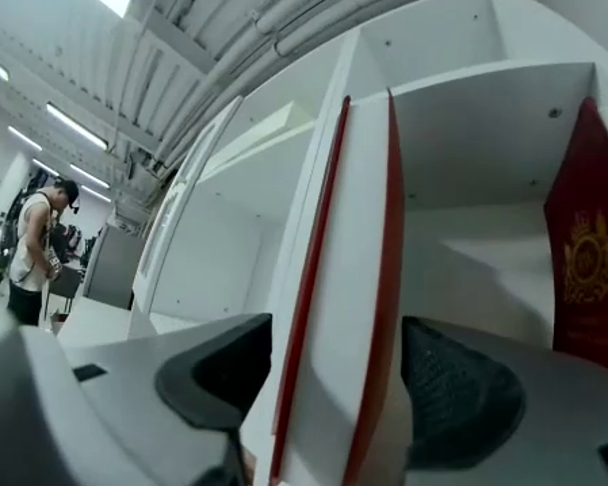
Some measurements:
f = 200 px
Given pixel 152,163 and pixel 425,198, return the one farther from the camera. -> Pixel 152,163.
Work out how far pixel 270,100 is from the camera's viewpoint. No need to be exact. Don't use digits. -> Fifty-three centimetres.
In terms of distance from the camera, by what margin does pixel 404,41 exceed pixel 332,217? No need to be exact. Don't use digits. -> Fifteen centimetres.
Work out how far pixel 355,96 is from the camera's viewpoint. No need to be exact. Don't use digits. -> Twenty-two centimetres.
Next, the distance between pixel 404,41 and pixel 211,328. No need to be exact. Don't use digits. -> Fifty-three centimetres.
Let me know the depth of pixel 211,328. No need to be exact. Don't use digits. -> Seven centimetres.
